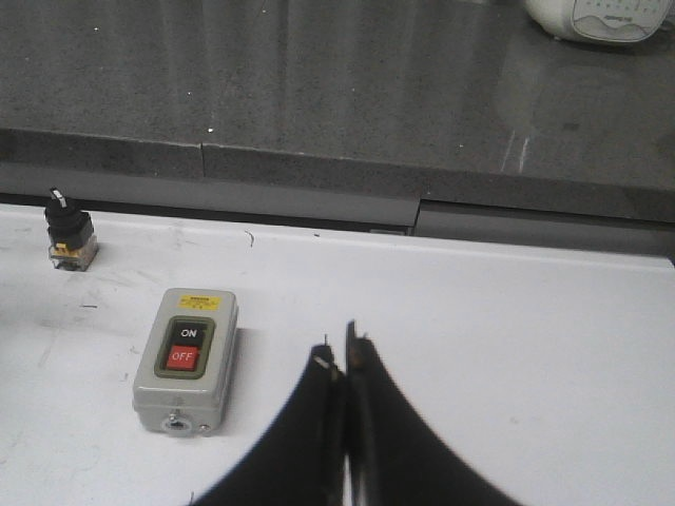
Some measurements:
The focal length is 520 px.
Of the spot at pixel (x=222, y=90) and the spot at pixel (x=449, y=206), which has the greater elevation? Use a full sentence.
Of the spot at pixel (x=222, y=90) and the spot at pixel (x=449, y=206), the spot at pixel (x=222, y=90) is higher.

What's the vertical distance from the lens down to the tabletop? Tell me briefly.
The lens's height over the tabletop is 13.8 inches.

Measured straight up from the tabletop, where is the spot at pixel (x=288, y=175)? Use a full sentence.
Measured up from the tabletop, the spot at pixel (x=288, y=175) is at 2.8 inches.

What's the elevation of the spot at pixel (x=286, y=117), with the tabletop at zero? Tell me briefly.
The spot at pixel (x=286, y=117) is 3.7 inches above the tabletop.

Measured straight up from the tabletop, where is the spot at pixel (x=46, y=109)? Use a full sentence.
Measured up from the tabletop, the spot at pixel (x=46, y=109) is at 3.7 inches.

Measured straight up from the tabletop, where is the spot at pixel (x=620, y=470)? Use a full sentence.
Relative to the tabletop, the height of the spot at pixel (x=620, y=470) is 0.0 inches.

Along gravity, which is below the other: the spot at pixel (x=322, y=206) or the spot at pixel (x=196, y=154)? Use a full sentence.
Of the spot at pixel (x=322, y=206) and the spot at pixel (x=196, y=154), the spot at pixel (x=322, y=206) is lower.

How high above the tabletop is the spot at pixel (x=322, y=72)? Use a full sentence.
Measured up from the tabletop, the spot at pixel (x=322, y=72) is at 3.6 inches.

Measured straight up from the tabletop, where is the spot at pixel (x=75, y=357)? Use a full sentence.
Relative to the tabletop, the height of the spot at pixel (x=75, y=357) is 0.0 inches.

